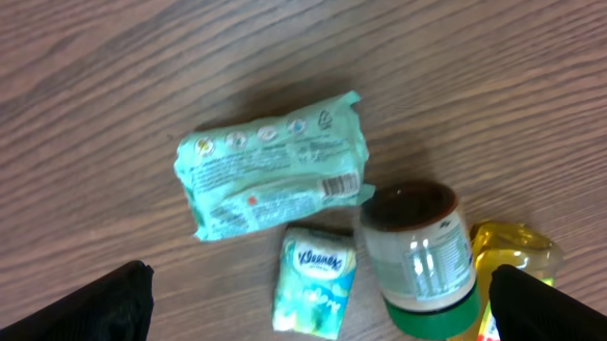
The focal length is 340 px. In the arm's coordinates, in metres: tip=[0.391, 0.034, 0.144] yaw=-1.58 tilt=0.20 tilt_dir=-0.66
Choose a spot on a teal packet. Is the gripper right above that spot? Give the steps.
Teal packet: pixel (268, 169)
Going straight down, the gripper lands at: (306, 159)
Error right in the picture ~ -0.024 m
Error up in the picture ~ -0.006 m
Picture right, in the arm's axes = (cos(yaw), sin(yaw)) = (cos(-1.58), sin(-1.58)) = (-0.009, -1.000)
Picture up, in the arm's axes = (-sin(yaw), cos(yaw)) = (1.000, -0.009)
Move = error right * picture right + error up * picture up = -0.024 * (-0.009, -1.000) + (-0.006) * (1.000, -0.009) = (-0.006, 0.024) m
Goal = tip + move = (0.391, 0.034) + (-0.006, 0.024) = (0.385, 0.058) m
Distance to move = sqrt((-0.006)**2 + 0.024**2) = 0.025 m
Lined up (within 0.02 m)? 0.025 >= 0.02, so no
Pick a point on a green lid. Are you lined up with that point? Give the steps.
Green lid: pixel (434, 325)
Going straight down, the gripper lands at: (306, 159)
Error right in the picture ~ 0.077 m
Error up in the picture ~ -0.098 m
Picture right, in the arm's axes = (cos(yaw), sin(yaw)) = (cos(-1.58), sin(-1.58)) = (-0.009, -1.000)
Picture up, in the arm's axes = (-sin(yaw), cos(yaw)) = (1.000, -0.009)
Move = error right * picture right + error up * picture up = 0.077 * (-0.009, -1.000) + (-0.098) * (1.000, -0.009) = (-0.099, -0.076) m
Goal = tip + move = (0.391, 0.034) + (-0.099, -0.076) = (0.292, -0.042) m
Distance to move = sqrt((-0.099)**2 + (-0.076)**2) = 0.125 m
Lined up (within 0.02 m)? 0.125 >= 0.02, so no
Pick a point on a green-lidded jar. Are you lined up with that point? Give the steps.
Green-lidded jar: pixel (414, 228)
Going straight down, the gripper lands at: (306, 159)
Error right in the picture ~ 0.059 m
Error up in the picture ~ -0.031 m
Picture right, in the arm's axes = (cos(yaw), sin(yaw)) = (cos(-1.58), sin(-1.58)) = (-0.009, -1.000)
Picture up, in the arm's axes = (-sin(yaw), cos(yaw)) = (1.000, -0.009)
Move = error right * picture right + error up * picture up = 0.059 * (-0.009, -1.000) + (-0.031) * (1.000, -0.009) = (-0.032, -0.059) m
Goal = tip + move = (0.391, 0.034) + (-0.032, -0.059) = (0.359, -0.025) m
Distance to move = sqrt((-0.032)**2 + (-0.059)**2) = 0.067 m
Lined up (within 0.02 m)? 0.067 >= 0.02, so no
